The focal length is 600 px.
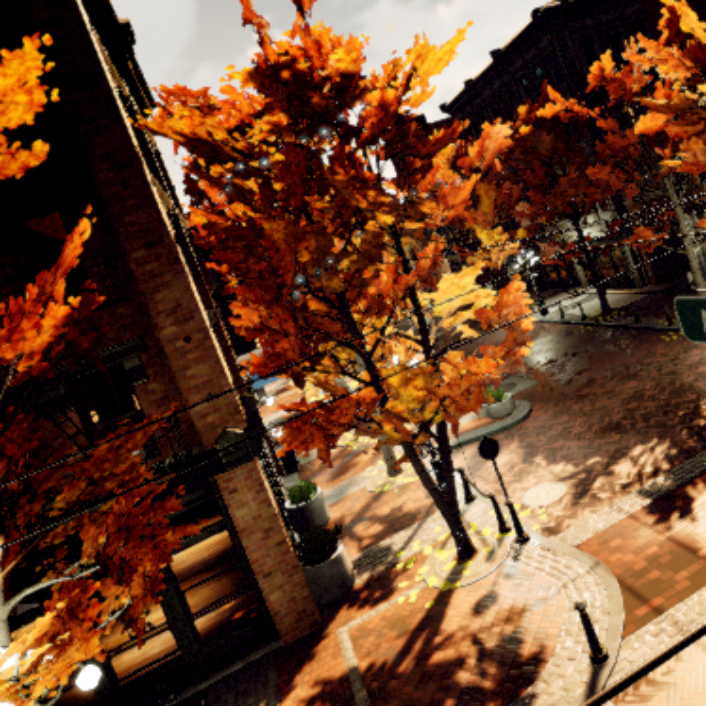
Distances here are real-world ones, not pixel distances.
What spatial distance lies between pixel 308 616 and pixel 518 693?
4.70m

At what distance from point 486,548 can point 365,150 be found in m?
8.25

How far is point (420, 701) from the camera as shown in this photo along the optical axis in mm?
9514

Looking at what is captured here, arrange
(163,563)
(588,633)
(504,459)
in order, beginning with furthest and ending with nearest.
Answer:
1. (504,459)
2. (588,633)
3. (163,563)

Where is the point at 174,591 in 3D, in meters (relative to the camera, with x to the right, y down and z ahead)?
(-3.14, 4.23, 12.16)

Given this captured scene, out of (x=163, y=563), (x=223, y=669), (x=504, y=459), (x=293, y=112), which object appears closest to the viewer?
(x=163, y=563)

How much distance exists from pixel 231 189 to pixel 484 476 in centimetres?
983

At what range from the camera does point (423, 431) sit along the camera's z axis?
12136 millimetres

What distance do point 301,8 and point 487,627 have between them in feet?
34.5

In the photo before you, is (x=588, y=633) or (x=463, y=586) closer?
(x=588, y=633)

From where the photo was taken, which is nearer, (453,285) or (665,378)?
(453,285)

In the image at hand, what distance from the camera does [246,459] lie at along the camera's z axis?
11900mm

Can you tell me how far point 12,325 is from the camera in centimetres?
712

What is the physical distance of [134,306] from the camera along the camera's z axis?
11687mm

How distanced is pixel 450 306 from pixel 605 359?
10505mm

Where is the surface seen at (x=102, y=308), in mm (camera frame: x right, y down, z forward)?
(-4384, -886, 11393)

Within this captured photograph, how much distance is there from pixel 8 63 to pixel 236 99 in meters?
5.21

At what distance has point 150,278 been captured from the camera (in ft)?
37.5

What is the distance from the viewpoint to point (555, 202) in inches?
949

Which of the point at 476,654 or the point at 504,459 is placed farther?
the point at 504,459

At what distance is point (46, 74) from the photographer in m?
11.0

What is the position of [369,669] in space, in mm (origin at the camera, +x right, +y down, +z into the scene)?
(355, 5087, 10717)

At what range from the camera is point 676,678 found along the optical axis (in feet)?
26.1
